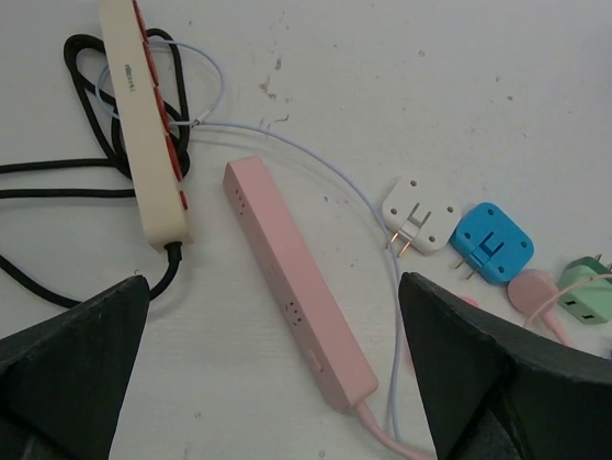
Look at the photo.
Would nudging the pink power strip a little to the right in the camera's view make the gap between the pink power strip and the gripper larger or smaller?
larger
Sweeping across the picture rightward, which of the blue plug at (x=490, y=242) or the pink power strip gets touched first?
the pink power strip
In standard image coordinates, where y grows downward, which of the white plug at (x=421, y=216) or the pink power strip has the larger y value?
the pink power strip
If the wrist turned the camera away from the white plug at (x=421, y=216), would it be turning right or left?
left
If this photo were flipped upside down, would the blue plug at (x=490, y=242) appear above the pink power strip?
no
